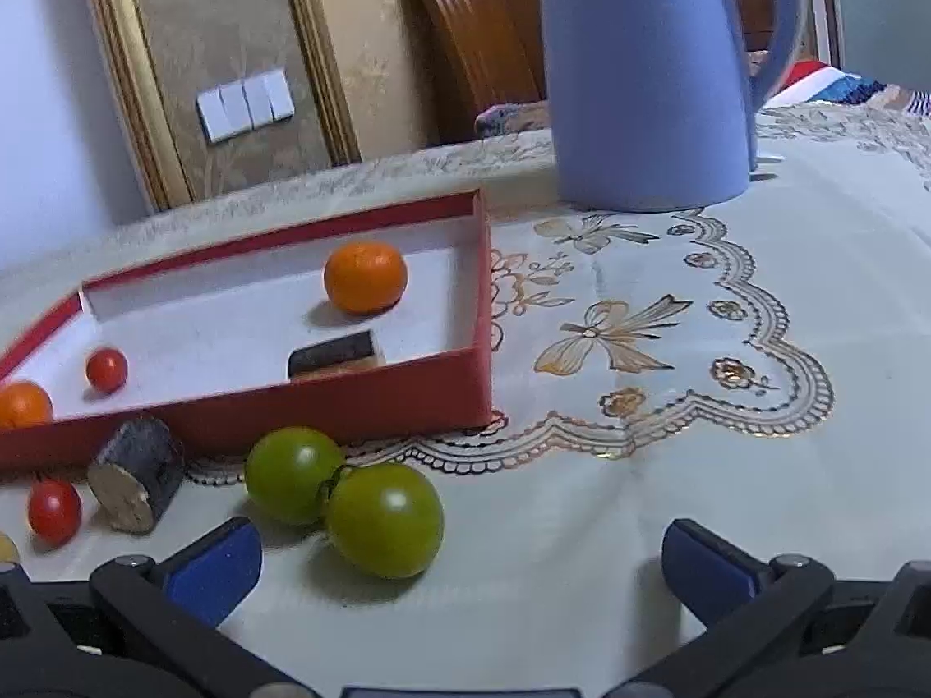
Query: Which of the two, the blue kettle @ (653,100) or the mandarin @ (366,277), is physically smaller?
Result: The mandarin.
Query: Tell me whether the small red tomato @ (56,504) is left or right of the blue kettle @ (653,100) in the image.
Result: Left.
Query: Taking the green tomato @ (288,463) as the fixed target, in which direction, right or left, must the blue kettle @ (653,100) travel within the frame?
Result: Left.
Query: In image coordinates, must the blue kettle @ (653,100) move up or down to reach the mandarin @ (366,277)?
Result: Down.
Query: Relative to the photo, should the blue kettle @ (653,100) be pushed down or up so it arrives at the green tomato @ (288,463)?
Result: Down.
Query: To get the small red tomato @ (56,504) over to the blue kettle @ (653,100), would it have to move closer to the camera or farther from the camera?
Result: Farther.
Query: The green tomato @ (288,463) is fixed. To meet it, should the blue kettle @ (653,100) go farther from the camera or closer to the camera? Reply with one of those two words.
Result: Closer.
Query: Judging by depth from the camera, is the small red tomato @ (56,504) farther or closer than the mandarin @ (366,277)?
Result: Closer.
